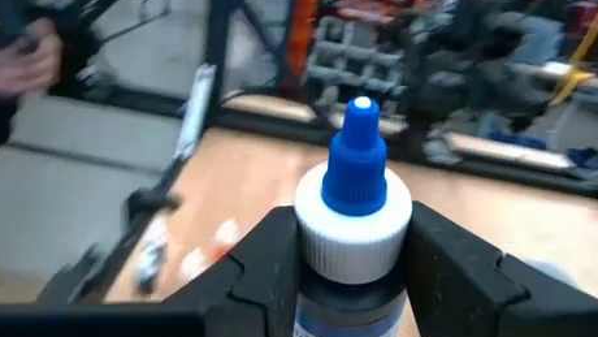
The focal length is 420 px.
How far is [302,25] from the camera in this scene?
246.2 centimetres

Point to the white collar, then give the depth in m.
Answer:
(351,246), 0.090 m

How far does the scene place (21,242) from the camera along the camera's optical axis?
1477 mm

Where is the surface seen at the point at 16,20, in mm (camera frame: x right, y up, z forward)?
(-330, 173, 488)

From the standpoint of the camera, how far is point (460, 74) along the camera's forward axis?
1.756 ft

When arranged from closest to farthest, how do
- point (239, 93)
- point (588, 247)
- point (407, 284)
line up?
point (407, 284) < point (588, 247) < point (239, 93)

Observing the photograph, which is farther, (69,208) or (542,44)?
(542,44)

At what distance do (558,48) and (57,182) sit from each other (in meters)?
2.56

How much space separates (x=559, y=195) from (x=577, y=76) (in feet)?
5.76

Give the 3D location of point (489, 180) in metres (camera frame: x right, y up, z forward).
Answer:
(0.338, -0.020, 0.741)

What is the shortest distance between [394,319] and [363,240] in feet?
0.10

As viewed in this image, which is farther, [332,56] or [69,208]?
[332,56]

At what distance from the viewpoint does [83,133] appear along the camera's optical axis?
2176mm

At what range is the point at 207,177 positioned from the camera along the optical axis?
587 mm

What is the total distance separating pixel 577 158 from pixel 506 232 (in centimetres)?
271.4

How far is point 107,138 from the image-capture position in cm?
217.7

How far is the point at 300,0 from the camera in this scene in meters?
2.41

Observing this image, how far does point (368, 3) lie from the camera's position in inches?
86.34

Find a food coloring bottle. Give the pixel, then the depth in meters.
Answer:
(354, 215), 0.093 meters
